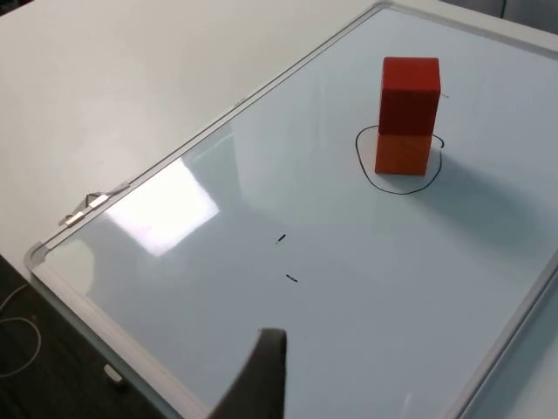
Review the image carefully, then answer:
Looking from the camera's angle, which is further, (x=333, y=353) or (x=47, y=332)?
(x=47, y=332)

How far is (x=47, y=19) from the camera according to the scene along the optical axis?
836 millimetres

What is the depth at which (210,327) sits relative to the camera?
17.26 inches

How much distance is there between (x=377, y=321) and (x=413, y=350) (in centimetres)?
3.6

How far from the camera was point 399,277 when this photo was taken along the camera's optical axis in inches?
17.95

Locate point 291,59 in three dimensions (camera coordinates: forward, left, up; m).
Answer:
(0.703, -0.018, 0.218)

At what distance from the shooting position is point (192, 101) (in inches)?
25.97

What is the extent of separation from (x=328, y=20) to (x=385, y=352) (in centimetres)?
52.4

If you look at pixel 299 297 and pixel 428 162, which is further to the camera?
pixel 428 162

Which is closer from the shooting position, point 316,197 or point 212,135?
point 316,197

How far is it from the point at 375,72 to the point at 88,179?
1.188ft

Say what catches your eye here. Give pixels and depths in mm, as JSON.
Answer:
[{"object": "red cube", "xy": [410, 95], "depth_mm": 461}, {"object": "orange cube", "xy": [403, 153], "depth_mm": 508}]

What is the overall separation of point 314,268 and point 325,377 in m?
0.102

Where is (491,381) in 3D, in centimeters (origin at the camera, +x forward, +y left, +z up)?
(39.1, -15.6, -11.5)

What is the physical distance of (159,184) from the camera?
560 millimetres

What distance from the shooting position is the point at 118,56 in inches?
29.38

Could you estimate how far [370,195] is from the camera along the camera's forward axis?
520 millimetres

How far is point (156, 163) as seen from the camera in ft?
1.915
